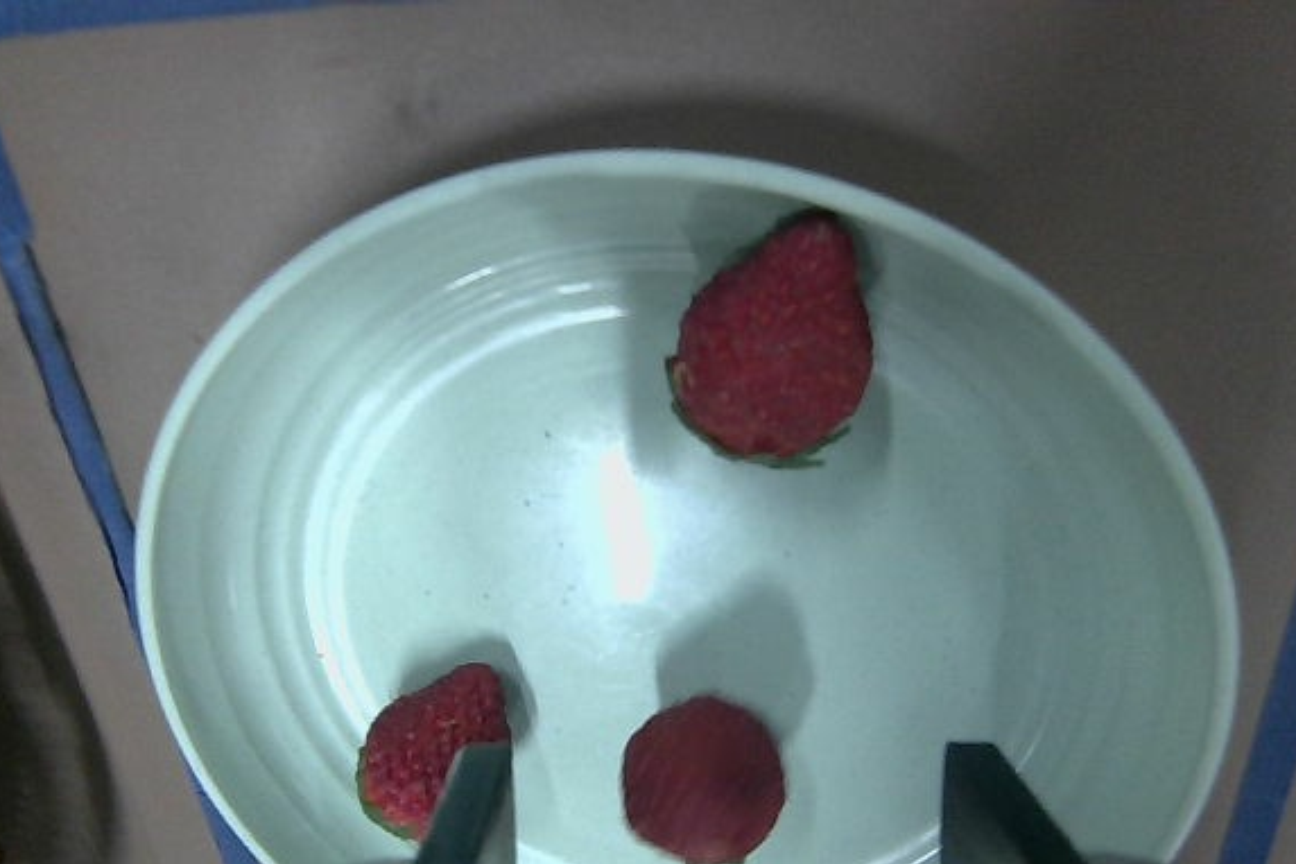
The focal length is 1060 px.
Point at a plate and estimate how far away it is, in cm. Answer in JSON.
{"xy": [998, 521], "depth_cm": 18.2}
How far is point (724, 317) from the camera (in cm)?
15.3
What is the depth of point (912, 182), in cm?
16.5
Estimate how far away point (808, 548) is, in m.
0.193
